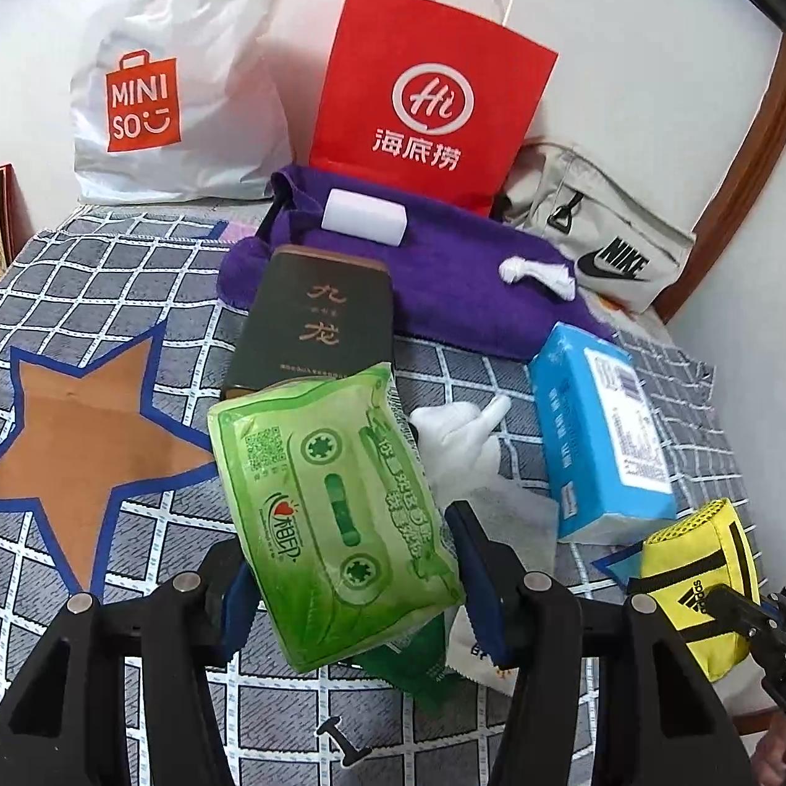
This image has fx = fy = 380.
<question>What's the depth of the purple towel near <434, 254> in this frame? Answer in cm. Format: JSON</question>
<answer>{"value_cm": 36.5}</answer>
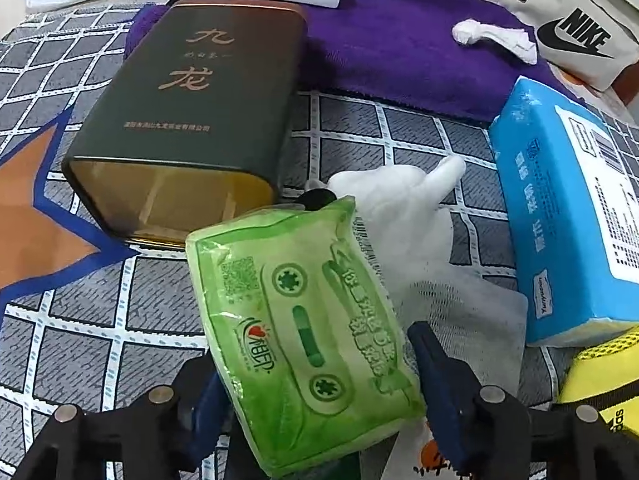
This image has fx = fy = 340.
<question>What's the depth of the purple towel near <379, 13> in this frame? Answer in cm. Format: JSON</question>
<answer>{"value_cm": 27.3}</answer>
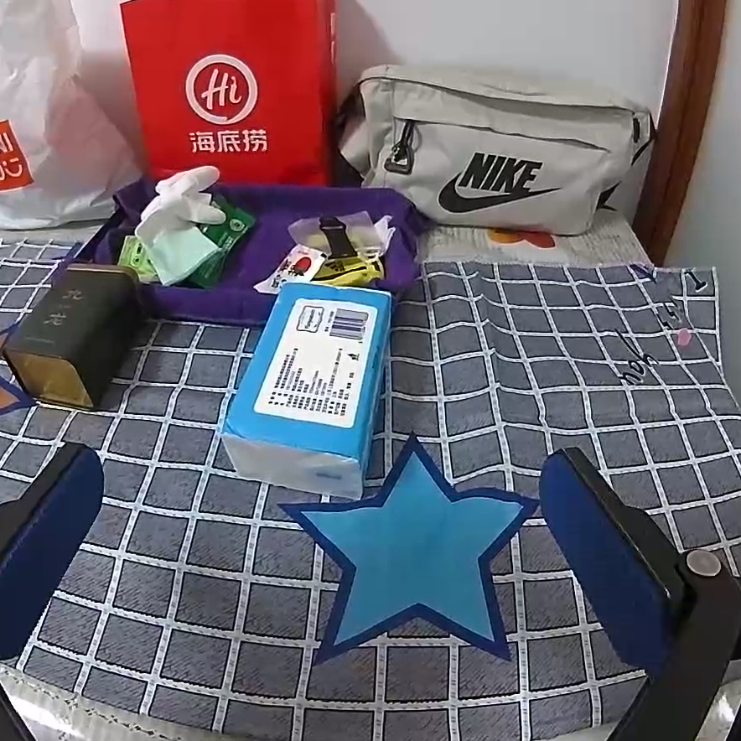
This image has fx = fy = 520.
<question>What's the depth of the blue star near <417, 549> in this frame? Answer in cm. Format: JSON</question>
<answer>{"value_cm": 29.4}</answer>
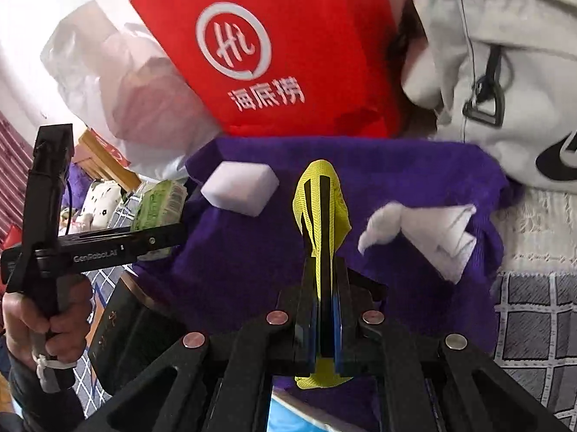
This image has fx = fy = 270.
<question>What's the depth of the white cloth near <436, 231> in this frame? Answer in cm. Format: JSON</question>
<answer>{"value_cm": 16.4}</answer>
